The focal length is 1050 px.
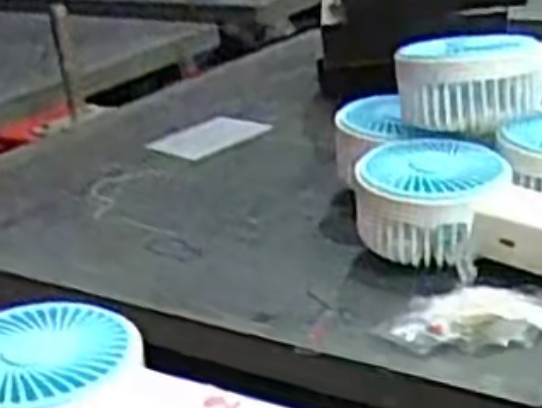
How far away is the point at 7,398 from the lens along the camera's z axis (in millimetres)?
314

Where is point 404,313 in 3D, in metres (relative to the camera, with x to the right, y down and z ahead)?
(0.050, 0.041, 0.391)

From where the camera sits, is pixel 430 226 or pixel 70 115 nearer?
pixel 430 226

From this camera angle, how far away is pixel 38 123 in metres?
0.770

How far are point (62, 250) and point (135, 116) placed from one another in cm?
20.8

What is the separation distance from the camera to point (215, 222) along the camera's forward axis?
512mm

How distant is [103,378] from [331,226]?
19.4cm

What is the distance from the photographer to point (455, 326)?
0.375 m

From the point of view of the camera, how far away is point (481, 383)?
1.143 ft

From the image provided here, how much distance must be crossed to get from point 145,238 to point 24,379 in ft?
0.615

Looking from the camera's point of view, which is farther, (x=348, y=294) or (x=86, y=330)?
(x=348, y=294)

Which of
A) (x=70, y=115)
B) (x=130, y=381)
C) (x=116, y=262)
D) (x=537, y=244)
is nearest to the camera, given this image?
(x=130, y=381)

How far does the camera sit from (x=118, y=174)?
1.962 ft

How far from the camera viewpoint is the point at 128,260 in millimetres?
484

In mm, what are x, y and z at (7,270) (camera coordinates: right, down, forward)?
(-121, 31, 499)

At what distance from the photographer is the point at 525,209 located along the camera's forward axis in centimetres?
40.7

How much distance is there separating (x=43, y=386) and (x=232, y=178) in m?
0.260

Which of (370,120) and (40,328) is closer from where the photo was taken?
(40,328)

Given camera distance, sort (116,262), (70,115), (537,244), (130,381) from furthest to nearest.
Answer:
(70,115), (116,262), (537,244), (130,381)

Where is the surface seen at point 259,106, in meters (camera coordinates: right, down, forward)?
(-0.007, -0.062, 0.686)

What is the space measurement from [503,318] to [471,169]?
8.1 cm

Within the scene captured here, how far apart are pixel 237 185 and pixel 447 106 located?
13.8cm

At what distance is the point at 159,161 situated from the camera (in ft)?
2.019
